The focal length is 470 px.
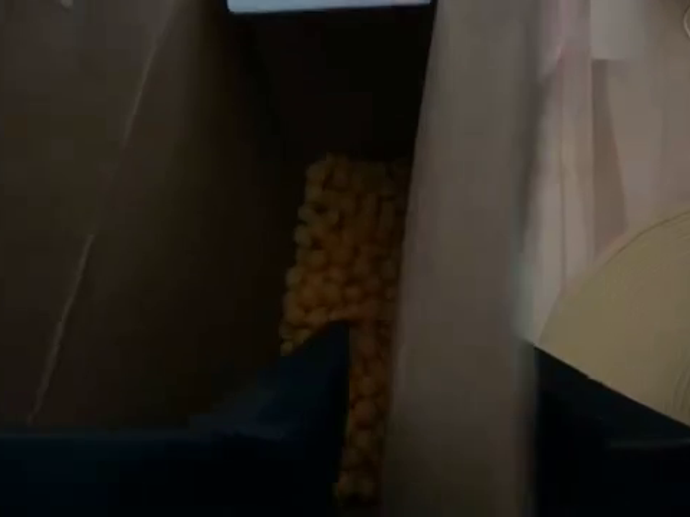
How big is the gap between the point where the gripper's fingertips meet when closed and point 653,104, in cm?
38.5

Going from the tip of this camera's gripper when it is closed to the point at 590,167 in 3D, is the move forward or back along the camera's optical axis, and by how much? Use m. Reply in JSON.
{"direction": "forward", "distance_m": 0.251}

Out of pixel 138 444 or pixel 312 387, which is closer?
pixel 138 444

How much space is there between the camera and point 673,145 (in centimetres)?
35.3

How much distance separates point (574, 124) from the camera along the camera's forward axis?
14.78 inches

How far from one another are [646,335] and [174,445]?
1.152ft

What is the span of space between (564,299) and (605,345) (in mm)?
41

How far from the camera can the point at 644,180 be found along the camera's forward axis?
0.347 metres

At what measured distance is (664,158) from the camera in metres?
0.351

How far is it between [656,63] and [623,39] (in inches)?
1.47

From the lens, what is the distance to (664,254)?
0.323 metres

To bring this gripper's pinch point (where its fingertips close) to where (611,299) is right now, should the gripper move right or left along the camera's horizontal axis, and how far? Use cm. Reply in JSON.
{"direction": "right", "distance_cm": 17.3}

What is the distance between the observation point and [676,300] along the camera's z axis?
1.018 feet

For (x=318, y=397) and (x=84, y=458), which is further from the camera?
(x=318, y=397)

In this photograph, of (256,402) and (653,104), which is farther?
(653,104)

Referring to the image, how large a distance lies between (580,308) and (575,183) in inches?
4.06

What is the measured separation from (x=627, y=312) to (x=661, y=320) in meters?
0.023

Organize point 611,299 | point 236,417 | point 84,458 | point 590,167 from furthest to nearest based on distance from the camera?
point 590,167
point 611,299
point 236,417
point 84,458

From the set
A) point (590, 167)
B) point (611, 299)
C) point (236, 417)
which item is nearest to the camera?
point (236, 417)

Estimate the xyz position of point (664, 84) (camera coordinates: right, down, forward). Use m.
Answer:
(0.271, -0.148, 0.375)

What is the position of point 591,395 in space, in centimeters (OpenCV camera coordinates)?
(3.7, 2.1, 6.7)

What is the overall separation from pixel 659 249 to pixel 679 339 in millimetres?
67

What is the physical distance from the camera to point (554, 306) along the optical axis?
32.4cm

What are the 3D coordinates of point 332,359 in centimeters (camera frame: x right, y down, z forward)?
(-0.2, 1.8, 8.3)

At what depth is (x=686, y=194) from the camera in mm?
337

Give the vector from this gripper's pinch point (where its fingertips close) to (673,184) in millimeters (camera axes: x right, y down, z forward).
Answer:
(237, -78, 234)

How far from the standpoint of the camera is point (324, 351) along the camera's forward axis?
8.6 centimetres
